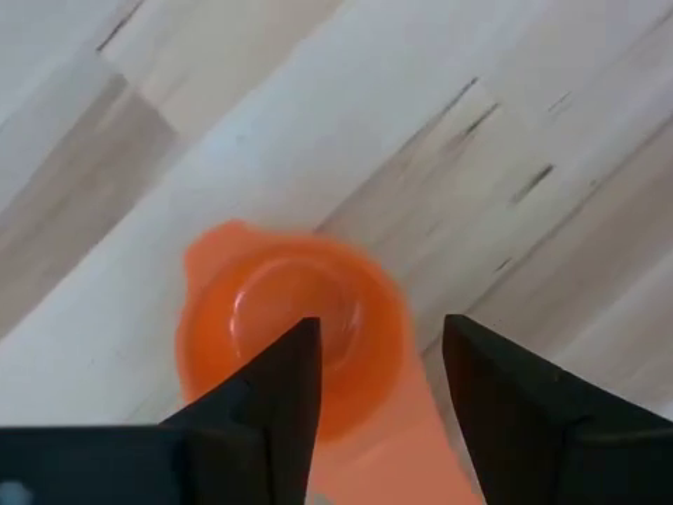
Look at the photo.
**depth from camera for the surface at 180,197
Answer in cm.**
I'd estimate 14.2 centimetres.

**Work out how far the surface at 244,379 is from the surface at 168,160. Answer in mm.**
Close to 92 millimetres.

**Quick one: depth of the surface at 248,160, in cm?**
Looks like 14.1 centimetres.

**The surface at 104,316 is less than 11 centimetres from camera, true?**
nope

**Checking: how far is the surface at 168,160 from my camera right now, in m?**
About 0.140 metres.

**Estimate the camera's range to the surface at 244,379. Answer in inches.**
2.8 inches.

